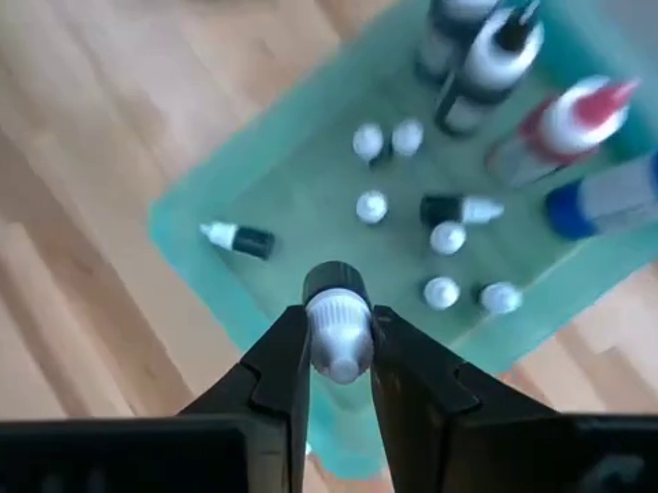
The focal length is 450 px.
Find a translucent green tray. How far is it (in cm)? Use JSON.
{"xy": [281, 182], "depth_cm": 30.7}
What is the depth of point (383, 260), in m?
0.298
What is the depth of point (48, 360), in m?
0.322
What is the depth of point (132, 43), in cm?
32.6
